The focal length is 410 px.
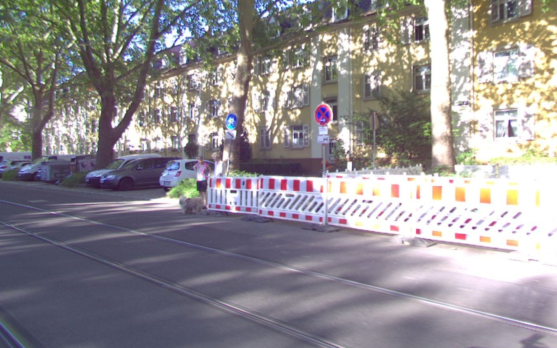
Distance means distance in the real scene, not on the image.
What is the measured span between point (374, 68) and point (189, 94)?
2103cm

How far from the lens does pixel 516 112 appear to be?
19.4 meters

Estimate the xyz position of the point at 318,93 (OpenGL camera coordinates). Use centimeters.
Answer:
(283, 551, -2852)

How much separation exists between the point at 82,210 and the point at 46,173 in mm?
17978

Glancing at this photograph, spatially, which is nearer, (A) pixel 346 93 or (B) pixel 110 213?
(B) pixel 110 213

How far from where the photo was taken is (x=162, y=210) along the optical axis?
41.5ft

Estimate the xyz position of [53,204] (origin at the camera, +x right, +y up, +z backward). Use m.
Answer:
(-7.64, -1.00, -14.70)

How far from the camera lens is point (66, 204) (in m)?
14.9

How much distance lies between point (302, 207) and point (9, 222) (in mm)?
7376

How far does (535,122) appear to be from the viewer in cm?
1841

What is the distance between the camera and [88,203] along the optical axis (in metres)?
15.3

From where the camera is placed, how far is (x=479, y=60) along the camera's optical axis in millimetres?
19957

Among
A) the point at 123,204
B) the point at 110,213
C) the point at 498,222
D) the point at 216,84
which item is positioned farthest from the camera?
the point at 216,84

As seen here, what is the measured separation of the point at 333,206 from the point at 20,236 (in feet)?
21.5

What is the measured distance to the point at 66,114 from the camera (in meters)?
63.8

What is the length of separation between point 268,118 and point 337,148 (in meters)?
7.36

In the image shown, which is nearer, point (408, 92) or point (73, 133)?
point (408, 92)

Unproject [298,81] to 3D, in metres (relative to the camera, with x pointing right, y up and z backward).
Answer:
(1.54, 6.67, -30.00)

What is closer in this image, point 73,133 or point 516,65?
point 516,65

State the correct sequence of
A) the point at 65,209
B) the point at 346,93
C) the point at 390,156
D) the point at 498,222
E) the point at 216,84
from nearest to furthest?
the point at 498,222
the point at 65,209
the point at 390,156
the point at 346,93
the point at 216,84

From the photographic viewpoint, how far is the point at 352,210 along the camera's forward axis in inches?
383

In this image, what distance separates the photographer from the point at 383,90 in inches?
980

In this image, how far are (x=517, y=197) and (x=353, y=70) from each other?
21.7 metres
